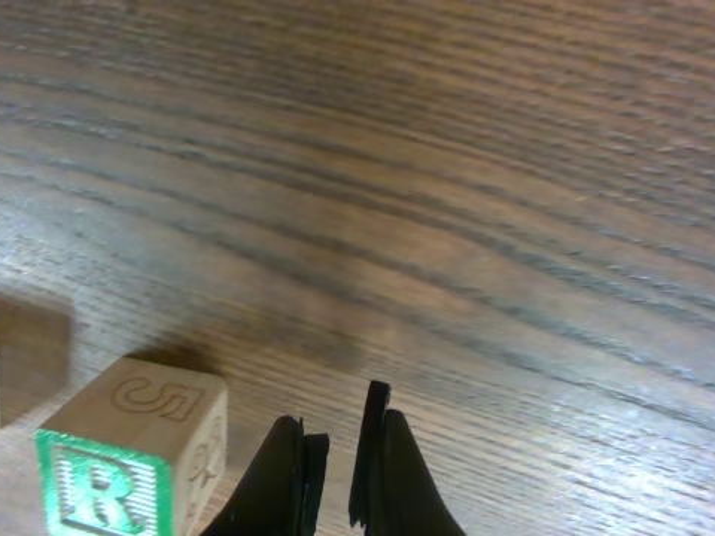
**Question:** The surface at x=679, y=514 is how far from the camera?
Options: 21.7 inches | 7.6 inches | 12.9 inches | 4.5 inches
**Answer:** 4.5 inches

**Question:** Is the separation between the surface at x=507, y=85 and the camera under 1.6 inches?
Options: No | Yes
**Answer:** No

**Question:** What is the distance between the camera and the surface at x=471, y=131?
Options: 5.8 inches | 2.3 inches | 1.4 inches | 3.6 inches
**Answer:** 3.6 inches

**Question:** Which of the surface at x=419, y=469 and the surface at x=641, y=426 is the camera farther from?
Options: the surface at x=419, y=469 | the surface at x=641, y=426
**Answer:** the surface at x=641, y=426

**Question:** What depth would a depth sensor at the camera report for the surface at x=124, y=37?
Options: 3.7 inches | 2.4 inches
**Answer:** 3.7 inches

